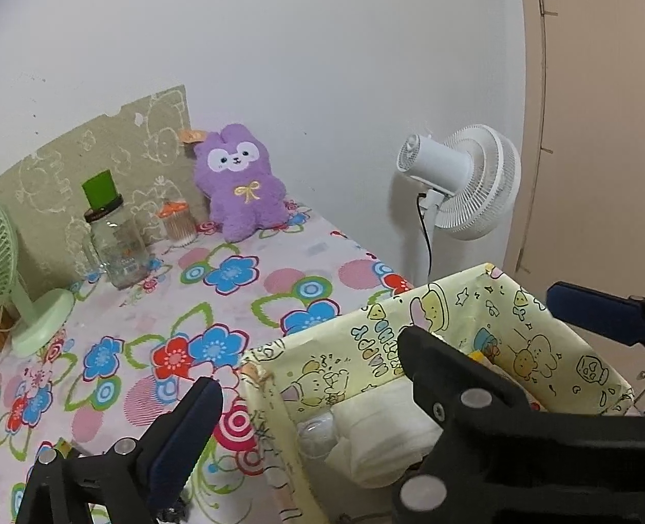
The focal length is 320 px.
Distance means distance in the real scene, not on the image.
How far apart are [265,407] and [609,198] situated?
1.093 m

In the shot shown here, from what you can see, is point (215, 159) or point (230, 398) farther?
point (215, 159)

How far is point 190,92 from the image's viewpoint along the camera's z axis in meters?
0.497

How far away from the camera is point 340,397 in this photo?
0.712ft

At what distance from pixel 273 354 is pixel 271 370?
0.040 feet

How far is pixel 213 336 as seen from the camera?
0.338 m

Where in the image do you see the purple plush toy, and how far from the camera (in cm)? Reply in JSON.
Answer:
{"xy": [240, 185], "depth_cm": 50.3}

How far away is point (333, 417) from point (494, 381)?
18.2 centimetres

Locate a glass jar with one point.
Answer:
(117, 247)

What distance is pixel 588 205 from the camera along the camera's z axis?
0.756 metres

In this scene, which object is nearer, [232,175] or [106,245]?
[106,245]

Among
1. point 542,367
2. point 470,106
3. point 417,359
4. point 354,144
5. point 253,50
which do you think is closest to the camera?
point 417,359

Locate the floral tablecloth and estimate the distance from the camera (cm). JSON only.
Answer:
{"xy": [240, 293], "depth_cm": 39.7}

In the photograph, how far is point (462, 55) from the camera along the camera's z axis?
707 millimetres

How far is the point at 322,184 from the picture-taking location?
724mm

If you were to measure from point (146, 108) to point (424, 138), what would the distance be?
0.561 meters

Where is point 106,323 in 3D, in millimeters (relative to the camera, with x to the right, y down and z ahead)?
(-327, 83, 388)

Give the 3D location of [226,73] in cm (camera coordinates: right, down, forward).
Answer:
(-18.8, -36.6, 51.1)

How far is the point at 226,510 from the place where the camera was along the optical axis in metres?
0.175

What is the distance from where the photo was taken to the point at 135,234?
452 mm
